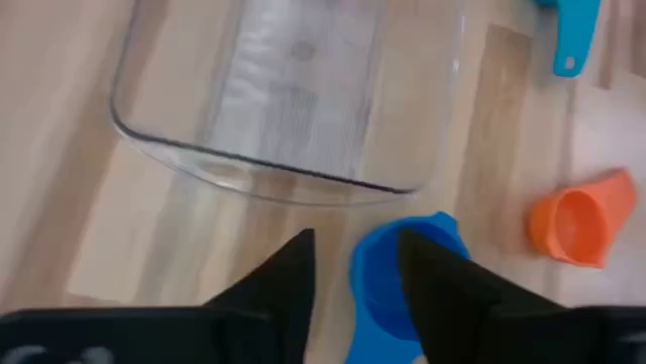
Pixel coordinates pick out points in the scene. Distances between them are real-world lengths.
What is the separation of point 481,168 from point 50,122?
1.065 ft

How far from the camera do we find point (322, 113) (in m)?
0.256

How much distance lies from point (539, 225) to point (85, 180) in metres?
0.336

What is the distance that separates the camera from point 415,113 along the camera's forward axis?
269 millimetres

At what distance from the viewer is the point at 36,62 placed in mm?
225

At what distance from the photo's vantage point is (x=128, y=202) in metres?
0.224

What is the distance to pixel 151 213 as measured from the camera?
0.741ft

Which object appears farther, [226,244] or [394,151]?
[394,151]

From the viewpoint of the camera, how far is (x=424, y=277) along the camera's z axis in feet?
0.274

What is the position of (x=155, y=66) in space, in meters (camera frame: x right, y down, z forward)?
(-0.125, -0.088, 0.238)

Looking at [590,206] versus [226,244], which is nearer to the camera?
[226,244]

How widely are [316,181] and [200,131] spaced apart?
92 millimetres

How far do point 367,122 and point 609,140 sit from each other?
231 mm

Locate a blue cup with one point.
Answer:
(399,278)

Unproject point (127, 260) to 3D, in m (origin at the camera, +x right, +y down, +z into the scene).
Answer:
(-0.134, 0.050, 0.220)

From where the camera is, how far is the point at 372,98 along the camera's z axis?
264 millimetres

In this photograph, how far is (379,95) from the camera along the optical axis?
26.5cm

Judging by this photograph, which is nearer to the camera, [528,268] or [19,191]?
[19,191]
